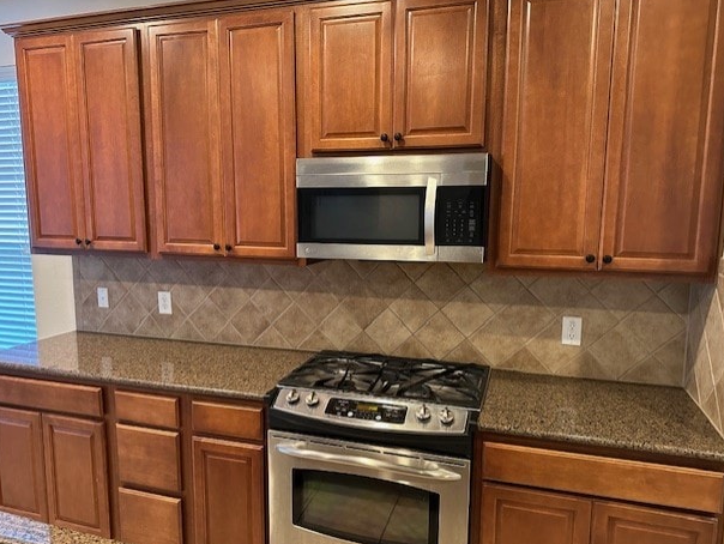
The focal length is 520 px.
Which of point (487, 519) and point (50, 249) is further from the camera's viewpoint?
point (50, 249)

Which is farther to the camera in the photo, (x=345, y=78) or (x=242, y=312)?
(x=242, y=312)

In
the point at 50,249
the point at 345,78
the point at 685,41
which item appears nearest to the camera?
the point at 685,41

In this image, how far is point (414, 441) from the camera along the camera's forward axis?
5.93ft

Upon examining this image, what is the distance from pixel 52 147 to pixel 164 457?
1.58 m

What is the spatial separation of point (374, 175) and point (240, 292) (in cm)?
108

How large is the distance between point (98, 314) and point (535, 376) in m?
2.37

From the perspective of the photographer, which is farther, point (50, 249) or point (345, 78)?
point (50, 249)

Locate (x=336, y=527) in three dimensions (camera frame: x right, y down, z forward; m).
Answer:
(-0.10, 0.96, 1.95)

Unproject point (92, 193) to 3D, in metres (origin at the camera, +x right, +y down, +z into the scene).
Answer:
(-1.29, -0.38, 2.49)

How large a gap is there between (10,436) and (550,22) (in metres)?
2.92

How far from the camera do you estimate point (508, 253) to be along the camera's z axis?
1980mm

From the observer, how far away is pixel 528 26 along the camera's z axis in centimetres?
186

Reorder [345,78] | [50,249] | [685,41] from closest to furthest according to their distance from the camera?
1. [685,41]
2. [345,78]
3. [50,249]

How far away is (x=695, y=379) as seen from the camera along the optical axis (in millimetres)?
1971

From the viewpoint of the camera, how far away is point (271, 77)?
2.17 m

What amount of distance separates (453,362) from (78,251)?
1.91 metres

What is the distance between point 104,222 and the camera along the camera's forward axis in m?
2.49

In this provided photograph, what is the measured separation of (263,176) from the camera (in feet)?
7.34

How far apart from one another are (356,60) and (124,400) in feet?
5.63

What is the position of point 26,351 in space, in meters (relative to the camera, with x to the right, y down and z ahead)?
(-1.66, 0.40, 2.56)

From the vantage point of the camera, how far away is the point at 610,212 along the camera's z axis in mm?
1846

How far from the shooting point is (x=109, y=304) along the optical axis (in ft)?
9.60
